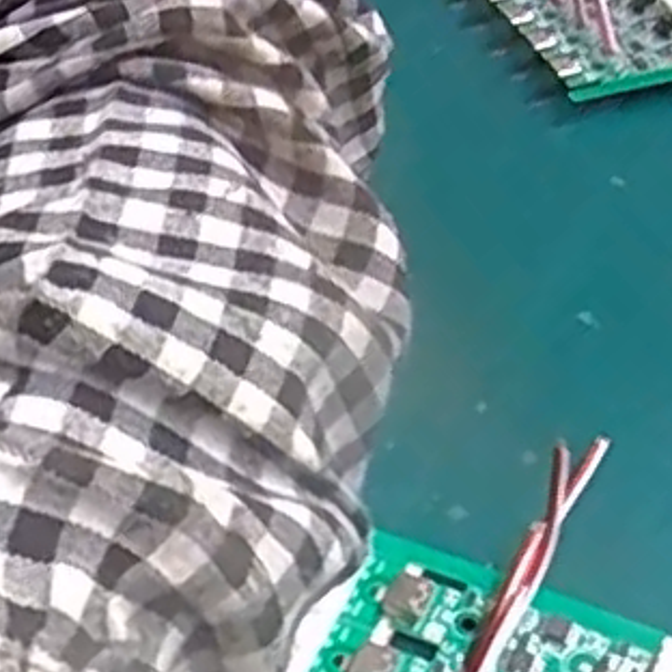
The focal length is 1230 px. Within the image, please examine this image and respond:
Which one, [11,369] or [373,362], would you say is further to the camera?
[373,362]

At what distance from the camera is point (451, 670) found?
0.222 meters

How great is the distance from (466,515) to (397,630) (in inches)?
1.27

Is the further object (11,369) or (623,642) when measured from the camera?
(623,642)

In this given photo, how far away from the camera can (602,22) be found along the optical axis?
0.373 m

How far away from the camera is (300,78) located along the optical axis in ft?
0.819

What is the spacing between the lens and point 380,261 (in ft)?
0.768

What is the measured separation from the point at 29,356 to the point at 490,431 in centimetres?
12.6

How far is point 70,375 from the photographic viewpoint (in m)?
0.176

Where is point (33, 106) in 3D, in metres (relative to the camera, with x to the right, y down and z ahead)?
(-0.059, -0.045, 0.237)

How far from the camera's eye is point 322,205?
0.234 m

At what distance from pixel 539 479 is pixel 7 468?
13.5 centimetres

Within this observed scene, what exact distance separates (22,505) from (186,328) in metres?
0.038

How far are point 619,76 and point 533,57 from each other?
0.029 m

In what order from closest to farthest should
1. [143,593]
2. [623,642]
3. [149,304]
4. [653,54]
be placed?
[143,593], [149,304], [623,642], [653,54]

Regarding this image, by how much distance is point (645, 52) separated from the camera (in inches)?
14.31

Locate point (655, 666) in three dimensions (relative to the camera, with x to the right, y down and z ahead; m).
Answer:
(0.056, 0.058, 0.218)

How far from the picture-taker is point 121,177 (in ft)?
0.688

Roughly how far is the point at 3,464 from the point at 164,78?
0.105m

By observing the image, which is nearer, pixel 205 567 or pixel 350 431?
pixel 205 567

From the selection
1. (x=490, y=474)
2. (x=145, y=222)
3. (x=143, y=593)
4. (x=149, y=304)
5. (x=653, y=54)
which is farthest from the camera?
(x=653, y=54)

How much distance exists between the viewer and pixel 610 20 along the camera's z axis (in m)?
0.375

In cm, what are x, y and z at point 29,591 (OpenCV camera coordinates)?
(-3.7, 3.1, 15.1)
